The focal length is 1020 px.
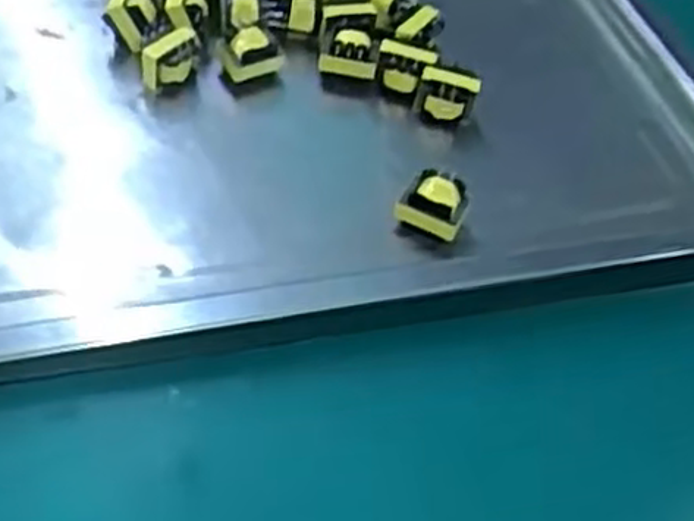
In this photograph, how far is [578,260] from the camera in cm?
38.0

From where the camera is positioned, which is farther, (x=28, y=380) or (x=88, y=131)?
(x=88, y=131)

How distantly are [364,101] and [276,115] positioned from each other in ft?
0.134

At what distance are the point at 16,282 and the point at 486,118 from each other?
21.3 cm

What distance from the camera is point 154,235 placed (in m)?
0.381

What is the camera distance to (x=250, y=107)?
0.437m

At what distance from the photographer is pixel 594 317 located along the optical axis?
0.404 m

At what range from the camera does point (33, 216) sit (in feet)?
1.237

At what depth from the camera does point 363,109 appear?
0.447 m

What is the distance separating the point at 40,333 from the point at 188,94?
0.152 meters

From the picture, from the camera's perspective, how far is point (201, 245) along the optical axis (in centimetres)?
38.1

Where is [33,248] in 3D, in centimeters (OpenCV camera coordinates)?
(-11.6, -0.4, 36.8)

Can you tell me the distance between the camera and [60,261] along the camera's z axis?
1.196 feet

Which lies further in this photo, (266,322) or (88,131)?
(88,131)

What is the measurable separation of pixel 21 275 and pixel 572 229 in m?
0.208

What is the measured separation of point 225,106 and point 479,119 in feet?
0.362

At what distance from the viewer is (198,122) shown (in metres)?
0.431

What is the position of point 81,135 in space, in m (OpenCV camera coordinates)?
(-0.109, -0.051, 0.411)

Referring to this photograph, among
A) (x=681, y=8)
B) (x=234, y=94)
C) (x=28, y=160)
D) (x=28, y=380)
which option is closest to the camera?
(x=28, y=380)

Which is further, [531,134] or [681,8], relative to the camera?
[681,8]

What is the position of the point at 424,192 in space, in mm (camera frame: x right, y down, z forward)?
(29, -25, 387)

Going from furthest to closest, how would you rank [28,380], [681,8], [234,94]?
[681,8], [234,94], [28,380]

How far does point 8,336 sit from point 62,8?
7.60 inches
